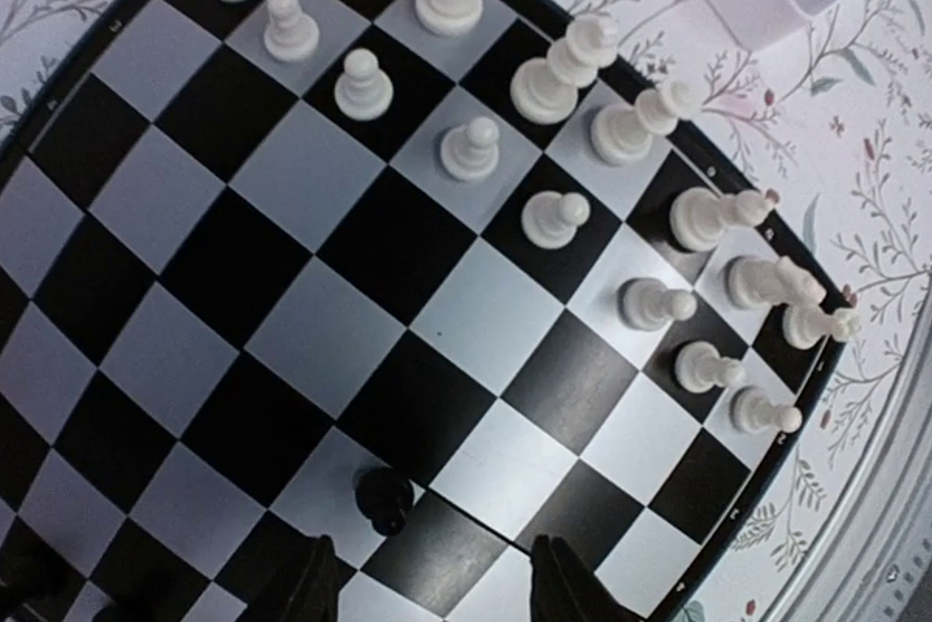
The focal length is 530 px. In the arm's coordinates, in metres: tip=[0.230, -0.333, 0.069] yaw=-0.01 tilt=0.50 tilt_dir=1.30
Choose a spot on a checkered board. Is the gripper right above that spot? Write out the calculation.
Checkered board: at (228, 297)
Going straight down, the gripper lands at: (414, 493)
Offset right in the image ≈ -0.050 m
Offset up in the image ≈ 0.053 m
Image right, in the arm's axes = (cos(yaw), sin(yaw)) = (cos(-0.01), sin(-0.01)) = (1.000, -0.010)
Image up, in the arm's axes = (-sin(yaw), cos(yaw)) = (0.010, 1.000)
Move = offset right × image right + offset up × image up = -0.050 × (1.000, -0.010) + 0.053 × (0.010, 1.000) = (-0.049, 0.053) m
New position = tip + move = (0.230, -0.333) + (-0.049, 0.053) = (0.181, -0.280) m
Distance to move = √((-0.049)² + 0.053²) = 0.072 m
Lined up (within 0.02 m)? 0.072 ≥ 0.02, so no
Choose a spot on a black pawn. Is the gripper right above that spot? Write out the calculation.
Black pawn: at (383, 494)
Going straight down, the gripper lands at: (414, 493)
Offset right in the image ≈ -0.008 m
Offset up in the image ≈ 0.001 m
Image right, in the arm's axes = (cos(yaw), sin(yaw)) = (cos(-0.01), sin(-0.01)) = (1.000, -0.010)
Image up, in the arm's axes = (-sin(yaw), cos(yaw)) = (0.010, 1.000)
Move = offset right × image right + offset up × image up = -0.008 × (1.000, -0.010) + 0.001 × (0.010, 1.000) = (-0.008, 0.001) m
New position = tip + move = (0.230, -0.333) + (-0.008, 0.001) = (0.222, -0.332) m
Distance to move = √((-0.008)² + 0.001²) = 0.008 m
Lined up (within 0.02 m)? 0.008 < 0.02, so yes
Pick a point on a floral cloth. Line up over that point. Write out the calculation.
Floral cloth: at (825, 115)
Going straight down, the gripper lands at: (414, 493)
Offset right in the image ≈ 0.185 m
Offset up in the image ≈ 0.132 m
Image right, in the arm's axes = (cos(yaw), sin(yaw)) = (cos(-0.01), sin(-0.01)) = (1.000, -0.010)
Image up, in the arm's axes = (-sin(yaw), cos(yaw)) = (0.010, 1.000)
Move = offset right × image right + offset up × image up = 0.185 × (1.000, -0.010) + 0.132 × (0.010, 1.000) = (0.186, 0.130) m
New position = tip + move = (0.230, -0.333) + (0.186, 0.130) = (0.416, -0.203) m
Distance to move = √(0.186² + 0.130²) = 0.227 m
Lined up before moving (within 0.02 m)? 0.227 ≥ 0.02, so no
